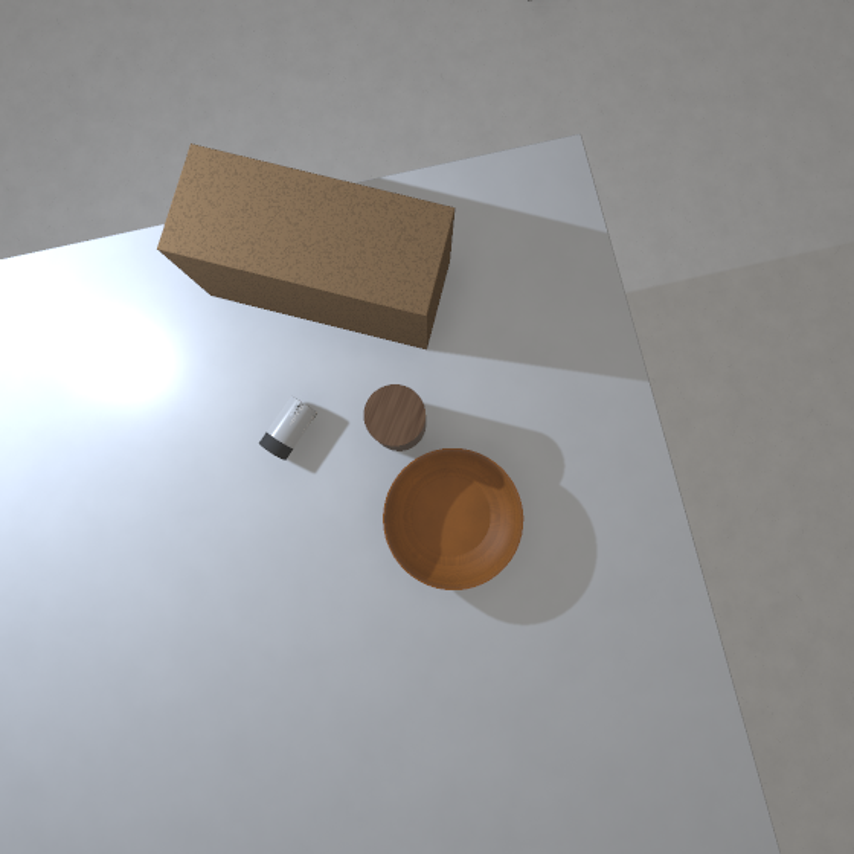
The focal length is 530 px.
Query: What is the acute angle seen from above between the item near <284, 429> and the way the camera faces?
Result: 34 degrees
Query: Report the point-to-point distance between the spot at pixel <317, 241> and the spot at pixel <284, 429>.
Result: 189 mm
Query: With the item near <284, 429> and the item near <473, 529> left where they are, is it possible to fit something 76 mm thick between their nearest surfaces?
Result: yes
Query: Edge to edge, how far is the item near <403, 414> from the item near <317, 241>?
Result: 58 mm
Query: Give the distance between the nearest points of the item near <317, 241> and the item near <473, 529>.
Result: 113 mm
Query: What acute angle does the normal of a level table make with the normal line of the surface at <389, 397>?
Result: 0 degrees
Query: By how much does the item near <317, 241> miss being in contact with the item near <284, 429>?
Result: 88 mm
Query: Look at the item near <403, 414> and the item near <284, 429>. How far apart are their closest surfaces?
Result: 57 mm
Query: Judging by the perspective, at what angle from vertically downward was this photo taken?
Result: 6 degrees
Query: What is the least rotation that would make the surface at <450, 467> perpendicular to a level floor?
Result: 56 degrees
